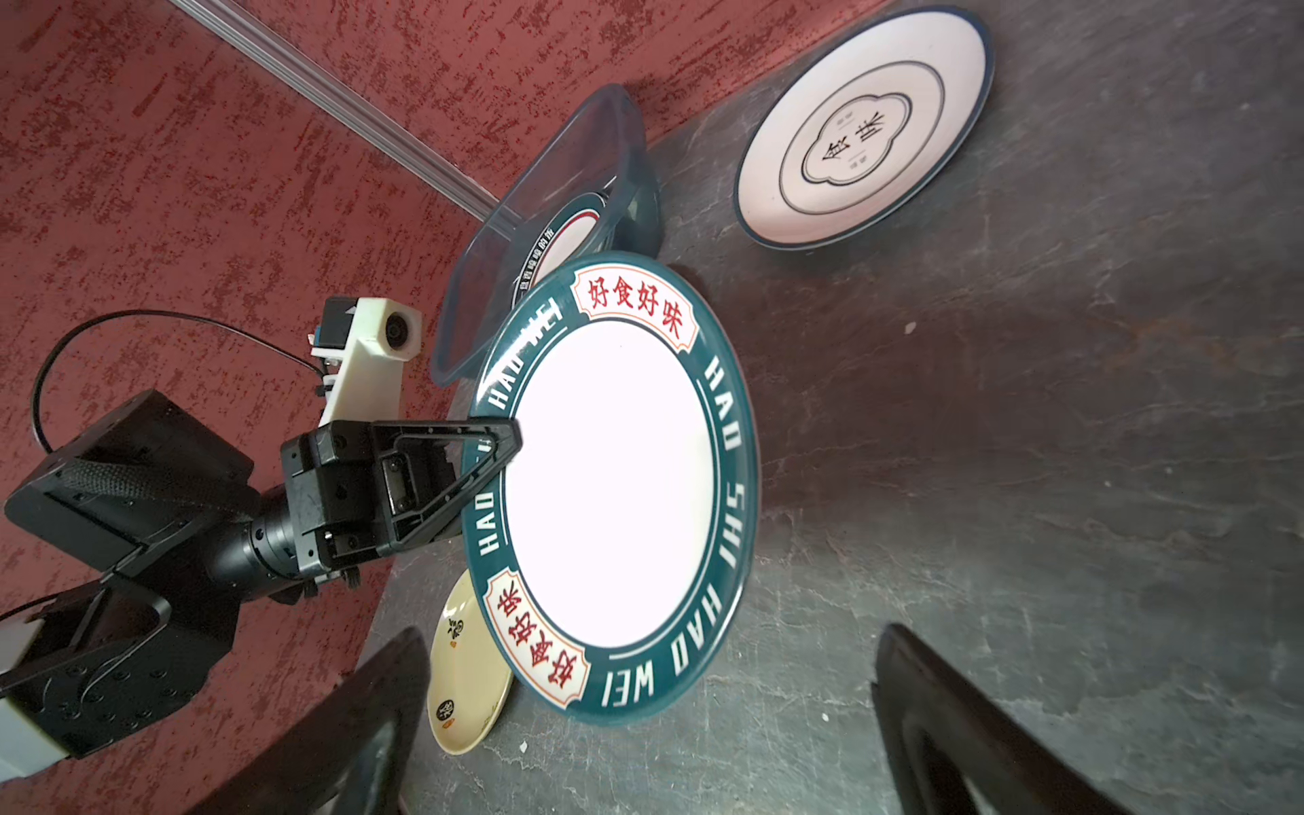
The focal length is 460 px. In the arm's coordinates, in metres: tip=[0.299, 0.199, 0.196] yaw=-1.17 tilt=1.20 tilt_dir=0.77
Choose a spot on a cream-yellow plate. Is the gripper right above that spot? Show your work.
Cream-yellow plate: pixel (468, 669)
Spot straight below the gripper: (922, 687)
Gap right in the picture ~ -0.396 m
Gap up in the picture ~ 0.031 m
Picture right, in the arm's axes = (cos(yaw), sin(yaw)) = (cos(-1.17), sin(-1.17)) = (0.390, -0.921)
Picture up, in the arm's axes = (-sin(yaw), cos(yaw)) = (0.921, 0.390)
Move = gap right * picture right + gap up * picture up = -0.396 * (0.390, -0.921) + 0.031 * (0.921, 0.390) = (-0.126, 0.377) m
New position = tip + move = (0.299, 0.199) + (-0.126, 0.377) = (0.173, 0.576) m
Length of the move = sqrt((-0.126)**2 + 0.377**2) = 0.397 m
Lined up (within 0.02 m)? 0.397 >= 0.02, so no
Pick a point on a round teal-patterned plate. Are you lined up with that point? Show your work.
Round teal-patterned plate: pixel (608, 533)
Spot straight below the gripper: (922, 687)
Gap right in the picture ~ -0.072 m
Gap up in the picture ~ 0.053 m
Picture right, in the arm's axes = (cos(yaw), sin(yaw)) = (cos(-1.17), sin(-1.17)) = (0.390, -0.921)
Picture up, in the arm's axes = (-sin(yaw), cos(yaw)) = (0.921, 0.390)
Move = gap right * picture right + gap up * picture up = -0.072 * (0.390, -0.921) + 0.053 * (0.921, 0.390) = (0.021, 0.087) m
New position = tip + move = (0.299, 0.199) + (0.021, 0.087) = (0.320, 0.286) m
Length of the move = sqrt(0.021**2 + 0.087**2) = 0.089 m
Lined up (within 0.02 m)? 0.089 >= 0.02, so no
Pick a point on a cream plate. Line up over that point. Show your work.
Cream plate: pixel (871, 120)
Spot straight below the gripper: (922, 687)
Gap right in the picture ~ 0.078 m (measured in the arm's xy plane; from this camera angle, the point appears left of the landing spot)
Gap up in the picture ~ 0.328 m
Picture right, in the arm's axes = (cos(yaw), sin(yaw)) = (cos(-1.17), sin(-1.17)) = (0.390, -0.921)
Picture up, in the arm's axes = (-sin(yaw), cos(yaw)) = (0.921, 0.390)
Move = gap right * picture right + gap up * picture up = 0.078 * (0.390, -0.921) + 0.328 * (0.921, 0.390) = (0.333, 0.056) m
New position = tip + move = (0.299, 0.199) + (0.333, 0.056) = (0.632, 0.255) m
Length of the move = sqrt(0.333**2 + 0.056**2) = 0.338 m
Already lined up (within 0.02 m)? 0.338 >= 0.02, so no
